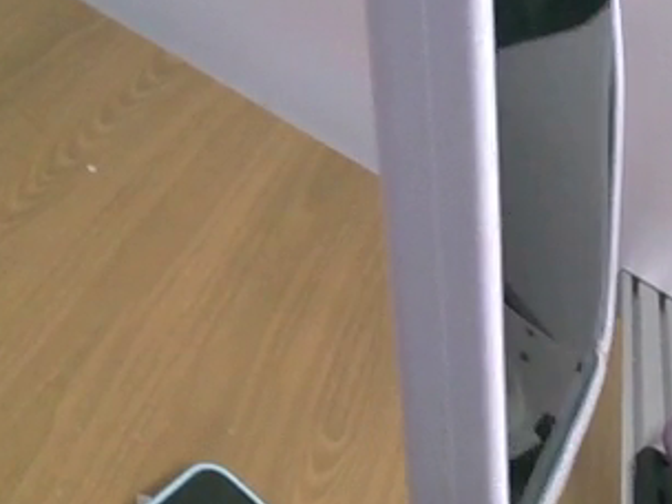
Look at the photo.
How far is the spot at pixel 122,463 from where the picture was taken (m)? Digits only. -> 0.409
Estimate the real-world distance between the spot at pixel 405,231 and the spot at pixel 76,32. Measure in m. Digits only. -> 0.601
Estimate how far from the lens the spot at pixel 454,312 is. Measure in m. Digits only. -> 0.083
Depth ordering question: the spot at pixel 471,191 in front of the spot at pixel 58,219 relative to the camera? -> Yes
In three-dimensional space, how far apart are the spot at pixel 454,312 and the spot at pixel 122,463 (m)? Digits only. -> 0.356
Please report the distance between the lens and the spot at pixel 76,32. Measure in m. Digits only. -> 0.635
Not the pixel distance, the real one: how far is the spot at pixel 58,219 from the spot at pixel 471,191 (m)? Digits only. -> 0.454
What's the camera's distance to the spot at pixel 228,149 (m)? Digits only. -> 0.617
